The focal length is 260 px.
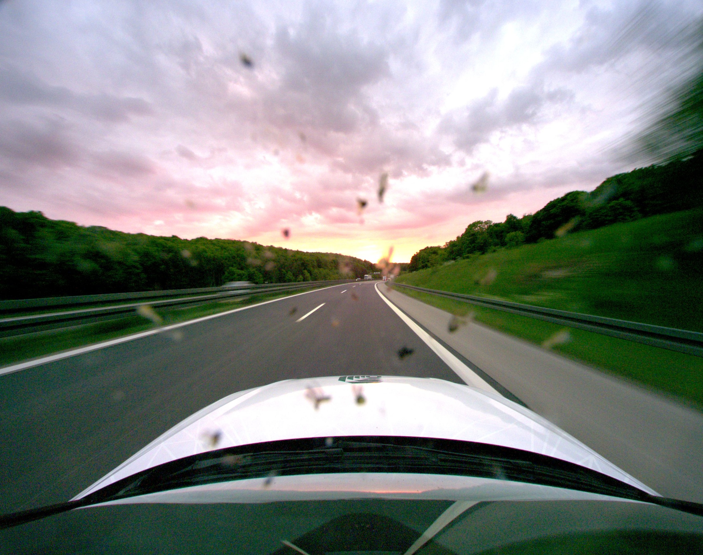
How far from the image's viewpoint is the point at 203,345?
6.12 m

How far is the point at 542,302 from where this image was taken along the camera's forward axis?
9.66 m

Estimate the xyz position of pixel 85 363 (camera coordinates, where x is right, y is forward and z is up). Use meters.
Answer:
(-4.98, 4.82, -1.58)

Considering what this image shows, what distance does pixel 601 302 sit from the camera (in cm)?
789

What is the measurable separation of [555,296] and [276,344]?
384 inches

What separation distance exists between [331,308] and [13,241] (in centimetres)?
11933

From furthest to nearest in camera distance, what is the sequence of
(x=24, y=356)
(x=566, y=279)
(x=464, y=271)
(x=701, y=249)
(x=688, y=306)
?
(x=464, y=271), (x=566, y=279), (x=701, y=249), (x=688, y=306), (x=24, y=356)

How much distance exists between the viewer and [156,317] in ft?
31.7

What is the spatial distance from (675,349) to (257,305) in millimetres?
15320

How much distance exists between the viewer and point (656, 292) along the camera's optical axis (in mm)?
7154

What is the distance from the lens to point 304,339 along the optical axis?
6550 millimetres

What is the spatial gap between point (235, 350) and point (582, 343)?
6910mm

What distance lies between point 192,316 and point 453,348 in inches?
385

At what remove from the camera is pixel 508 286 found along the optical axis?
42.8ft

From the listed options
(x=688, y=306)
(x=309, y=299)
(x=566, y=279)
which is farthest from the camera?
(x=309, y=299)

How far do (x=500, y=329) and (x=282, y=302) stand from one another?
1320 centimetres

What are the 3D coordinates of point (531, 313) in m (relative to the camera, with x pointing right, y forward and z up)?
(4.32, 6.47, -0.90)

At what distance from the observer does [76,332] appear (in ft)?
25.2

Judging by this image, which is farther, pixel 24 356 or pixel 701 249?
pixel 701 249

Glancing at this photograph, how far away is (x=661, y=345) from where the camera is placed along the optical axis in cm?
369

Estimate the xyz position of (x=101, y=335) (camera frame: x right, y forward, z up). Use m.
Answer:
(-7.25, 7.47, -1.67)

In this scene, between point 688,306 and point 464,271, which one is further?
point 464,271

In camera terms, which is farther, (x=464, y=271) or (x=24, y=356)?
(x=464, y=271)
